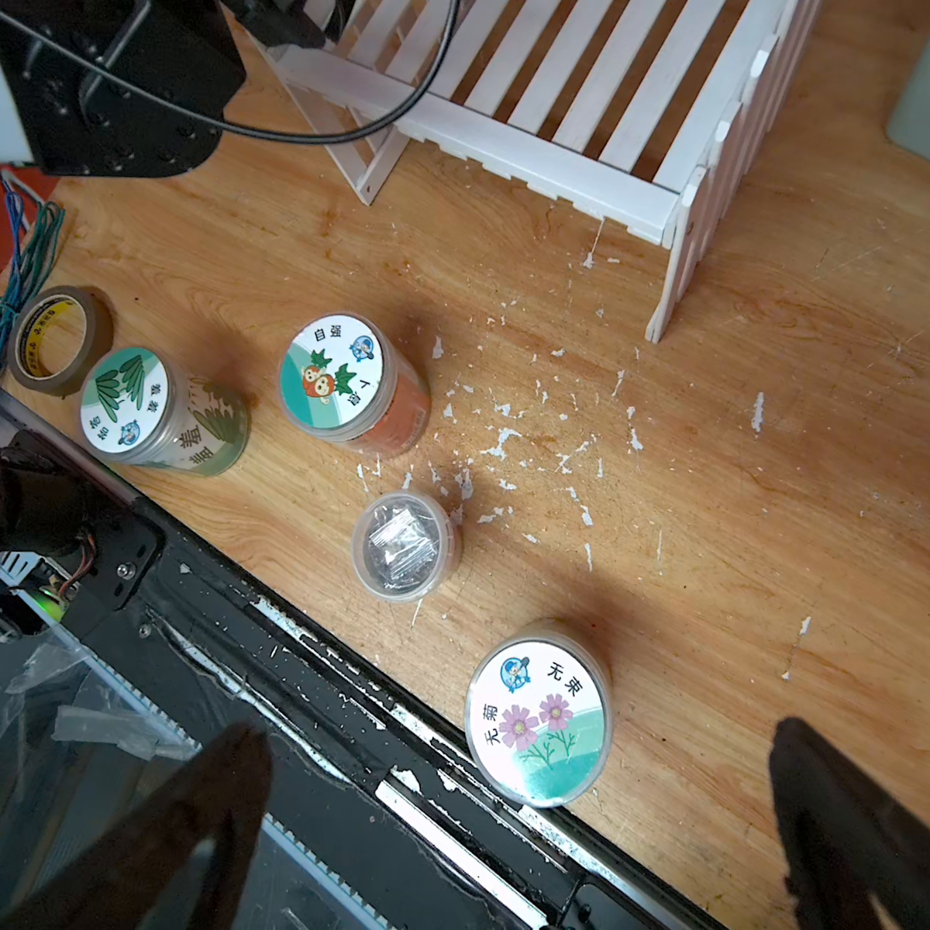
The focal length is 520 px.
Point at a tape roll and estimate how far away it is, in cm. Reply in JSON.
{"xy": [62, 301], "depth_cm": 50.7}
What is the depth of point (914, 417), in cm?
36.3
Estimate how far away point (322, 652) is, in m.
0.411
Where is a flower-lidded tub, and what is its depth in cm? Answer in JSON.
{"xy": [538, 692], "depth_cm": 29.2}
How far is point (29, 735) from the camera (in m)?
0.439
